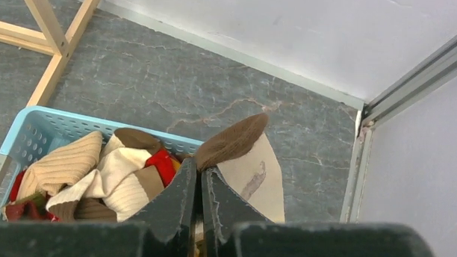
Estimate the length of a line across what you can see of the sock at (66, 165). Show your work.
Real size ≈ 10.3 cm
Edges: (18, 191), (100, 147)
Apparent size = √((100 - 18)² + (191 - 147)²) = 93 px
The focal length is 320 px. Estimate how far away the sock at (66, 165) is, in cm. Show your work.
Distance from the camera = focal length · real size / apparent size = 320 · 10.3 / 93 = 35.4 cm
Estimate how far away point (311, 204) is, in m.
0.455
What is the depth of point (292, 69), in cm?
53.7
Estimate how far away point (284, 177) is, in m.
0.466
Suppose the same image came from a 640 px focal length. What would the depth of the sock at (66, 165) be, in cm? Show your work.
Distance from the camera = focal length · real size / apparent size = 640 · 10.3 / 93 = 70.9 cm
